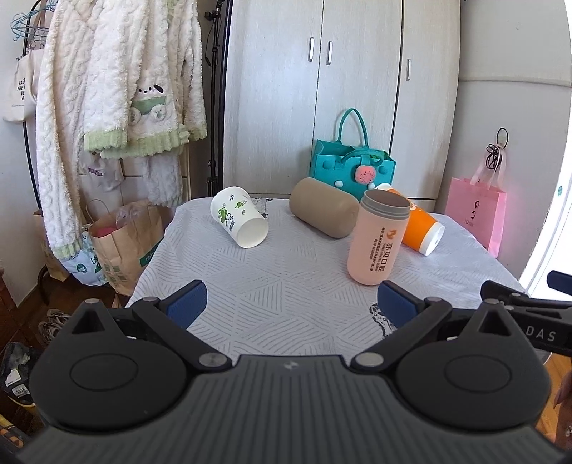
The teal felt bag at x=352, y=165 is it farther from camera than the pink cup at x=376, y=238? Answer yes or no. Yes.
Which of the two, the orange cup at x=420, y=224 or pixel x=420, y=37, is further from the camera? pixel x=420, y=37
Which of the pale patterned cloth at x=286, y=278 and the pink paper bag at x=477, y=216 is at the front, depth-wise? pale patterned cloth
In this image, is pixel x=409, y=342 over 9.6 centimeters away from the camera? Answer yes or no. No.
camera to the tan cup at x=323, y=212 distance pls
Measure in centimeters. 41.6
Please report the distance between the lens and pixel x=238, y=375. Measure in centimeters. 5.3
